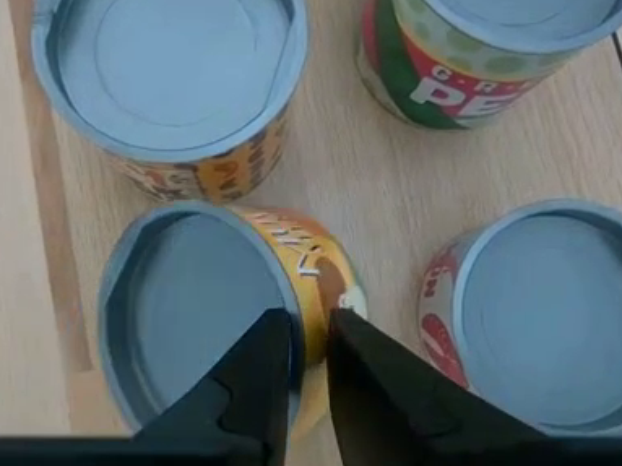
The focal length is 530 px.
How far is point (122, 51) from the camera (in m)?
0.131
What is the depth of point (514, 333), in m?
0.149
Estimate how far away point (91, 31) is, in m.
0.131
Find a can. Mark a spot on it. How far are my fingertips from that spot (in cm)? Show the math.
Where the fingertips would meet: at (307, 330), depth: about 10.9 cm
Can: at (171, 31), depth: about 13.1 cm
Forward = object depth - fingertip depth = 13.1 - 10.9 = 2.2 cm
Right of the fingertips: about -3.2 cm
Down from the fingertips: about -7.1 cm
Straight-line distance = sqrt(forward^2 + right^2 + down^2) = sqrt(2.2^2 + (-3.2)^2 + (-7.1)^2) = 8.1 cm
